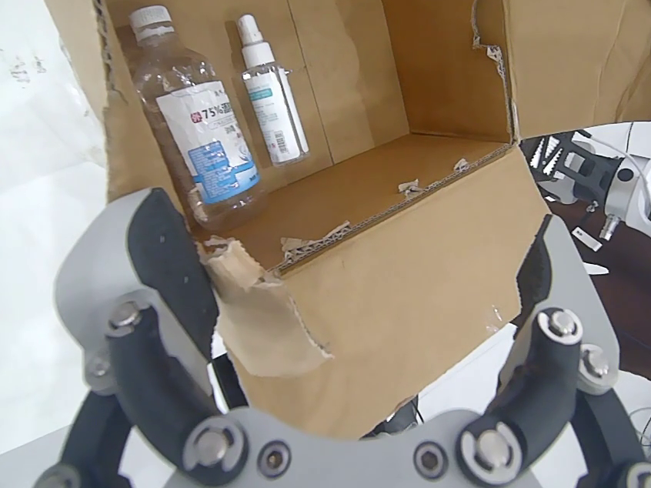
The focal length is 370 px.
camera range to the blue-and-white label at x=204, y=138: 28.3cm
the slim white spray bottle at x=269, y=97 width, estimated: 3.8cm
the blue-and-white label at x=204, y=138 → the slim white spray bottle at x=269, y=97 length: 7.8cm
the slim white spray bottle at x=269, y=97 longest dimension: 13.7cm
